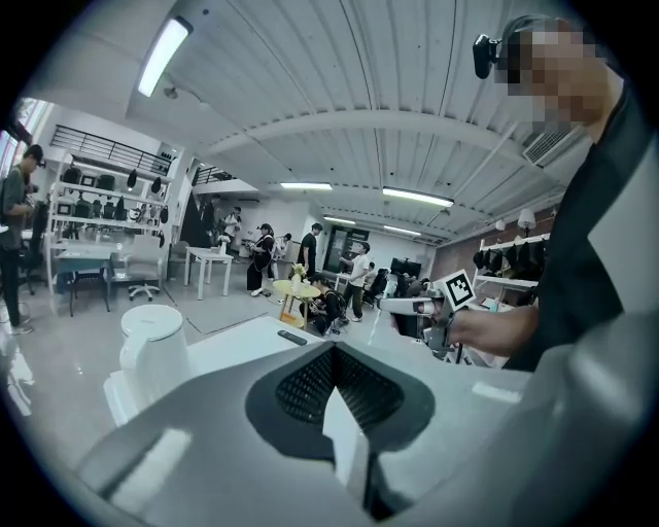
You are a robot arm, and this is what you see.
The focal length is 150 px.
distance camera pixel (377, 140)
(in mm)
approx. 1735 millimeters

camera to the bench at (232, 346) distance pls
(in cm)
approx. 51.9 centimeters

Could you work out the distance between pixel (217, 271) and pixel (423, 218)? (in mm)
approx. 5854 millimeters

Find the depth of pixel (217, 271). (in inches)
approx. 141.6 inches

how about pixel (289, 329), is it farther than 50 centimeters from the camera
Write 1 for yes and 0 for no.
1

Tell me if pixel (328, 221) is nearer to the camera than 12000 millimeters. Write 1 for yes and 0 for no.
1

